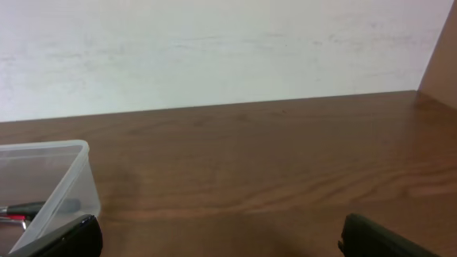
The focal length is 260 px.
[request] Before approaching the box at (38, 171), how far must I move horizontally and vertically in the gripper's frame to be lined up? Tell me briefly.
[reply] Move the gripper 22.4cm left and 9.6cm down.
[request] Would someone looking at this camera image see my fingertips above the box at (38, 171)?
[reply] No.
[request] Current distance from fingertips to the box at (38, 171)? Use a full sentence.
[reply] From the fingertips, the distance to the box comes to 31.6cm.
